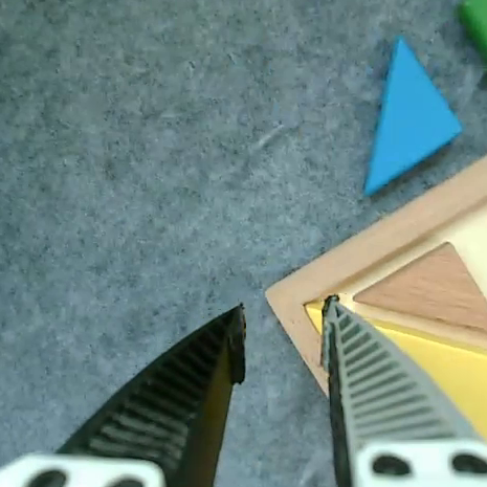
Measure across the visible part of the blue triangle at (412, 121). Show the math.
Real span ~ 2.3 cm
Endpoints: (381, 115), (460, 132)
Apparent span = sqrt((460 - 381)**2 + (132 - 115)**2) = 81 px
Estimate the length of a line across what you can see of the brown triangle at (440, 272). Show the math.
Real span ~ 2.5 cm
Endpoints: (430, 317), (448, 243)
Apparent span = sqrt((448 - 430)**2 + (317 - 243)**2) = 76 px
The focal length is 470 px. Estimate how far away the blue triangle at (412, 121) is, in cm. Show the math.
Depth = focal length * real span / apparent span = 470 * 2.3 / 81 = 13.3 cm
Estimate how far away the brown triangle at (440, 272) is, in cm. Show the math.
Depth = focal length * real span / apparent span = 470 * 2.5 / 76 = 15.5 cm
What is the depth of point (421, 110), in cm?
14.1
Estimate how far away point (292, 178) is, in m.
0.159
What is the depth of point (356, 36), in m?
0.149
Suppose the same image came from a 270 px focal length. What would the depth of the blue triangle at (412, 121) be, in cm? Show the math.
Depth = focal length * real span / apparent span = 270 * 2.3 / 81 = 7.7 cm
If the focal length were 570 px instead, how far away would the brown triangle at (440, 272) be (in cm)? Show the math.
Depth = focal length * real span / apparent span = 570 * 2.5 / 76 = 18.8 cm
